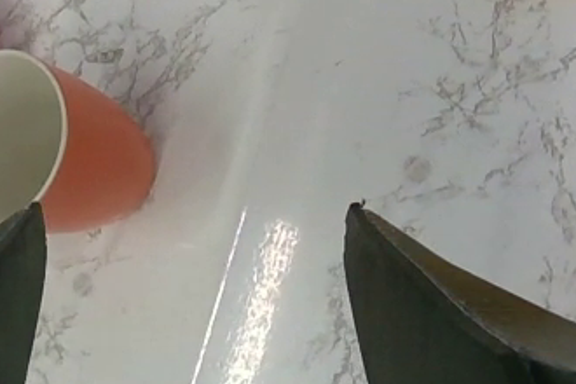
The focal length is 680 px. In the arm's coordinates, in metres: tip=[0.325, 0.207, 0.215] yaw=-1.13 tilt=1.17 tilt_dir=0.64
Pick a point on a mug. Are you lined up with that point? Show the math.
Mug: at (18, 133)
Spot straight below the gripper: (370, 273)
Gap right in the image ≈ -0.169 m
Gap up in the image ≈ 0.074 m
Image right, in the arm's axes = (cos(yaw), sin(yaw)) = (cos(-1.13), sin(-1.13)) = (0.427, -0.904)
Image up, in the arm's axes = (-sin(yaw), cos(yaw)) = (0.904, 0.427)
Move = gap right × image right + gap up × image up = -0.169 × (0.427, -0.904) + 0.074 × (0.904, 0.427) = (-0.005, 0.184) m
New position = tip + move = (0.325, 0.207) + (-0.005, 0.184) = (0.320, 0.391) m
Distance to move = √((-0.005)² + 0.184²) = 0.184 m
Lined up (within 0.02 m)? 0.184 ≥ 0.02, so no
